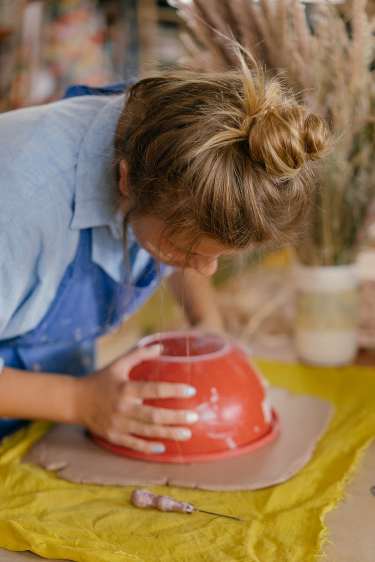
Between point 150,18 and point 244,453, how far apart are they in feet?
7.24

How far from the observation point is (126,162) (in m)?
0.72

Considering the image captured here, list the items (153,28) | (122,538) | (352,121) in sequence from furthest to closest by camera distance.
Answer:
(153,28)
(352,121)
(122,538)

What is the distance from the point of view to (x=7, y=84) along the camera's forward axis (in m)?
1.90

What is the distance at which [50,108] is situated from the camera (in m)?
0.79

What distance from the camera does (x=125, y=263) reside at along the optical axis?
0.89 m

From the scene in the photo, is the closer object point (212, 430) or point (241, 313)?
point (212, 430)

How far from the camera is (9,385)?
81cm

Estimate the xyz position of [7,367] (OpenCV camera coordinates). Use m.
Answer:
(-0.26, 0.12, 0.83)

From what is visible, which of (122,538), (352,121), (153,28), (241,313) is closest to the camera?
(122,538)

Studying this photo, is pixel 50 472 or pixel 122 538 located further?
pixel 50 472

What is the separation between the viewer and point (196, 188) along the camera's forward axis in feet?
2.05

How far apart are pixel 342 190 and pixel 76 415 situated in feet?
2.09

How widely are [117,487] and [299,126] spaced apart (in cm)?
50

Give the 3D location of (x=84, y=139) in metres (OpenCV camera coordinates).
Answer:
(-0.14, -0.19, 0.78)

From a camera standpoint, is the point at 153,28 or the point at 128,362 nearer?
the point at 128,362

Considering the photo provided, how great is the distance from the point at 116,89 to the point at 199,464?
567 millimetres

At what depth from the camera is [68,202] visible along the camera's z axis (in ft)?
2.55

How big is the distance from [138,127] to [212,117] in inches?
4.2

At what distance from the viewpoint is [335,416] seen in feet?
3.13

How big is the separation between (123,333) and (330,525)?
5.05 ft

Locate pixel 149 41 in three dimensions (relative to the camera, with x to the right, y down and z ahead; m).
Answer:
(-0.17, -1.06, 2.57)

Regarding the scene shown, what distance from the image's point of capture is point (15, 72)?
1854mm
